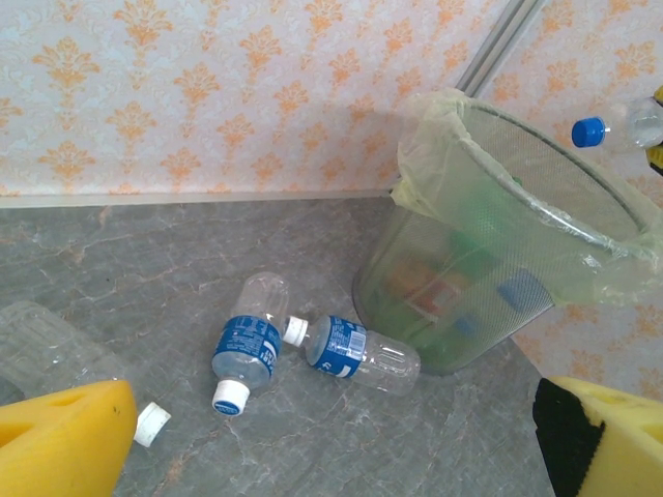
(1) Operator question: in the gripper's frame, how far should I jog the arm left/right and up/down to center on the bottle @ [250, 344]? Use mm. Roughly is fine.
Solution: It's 79 millimetres left and 184 millimetres down.
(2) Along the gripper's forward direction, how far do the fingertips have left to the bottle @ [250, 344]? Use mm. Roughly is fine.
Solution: That'd be 247 millimetres.
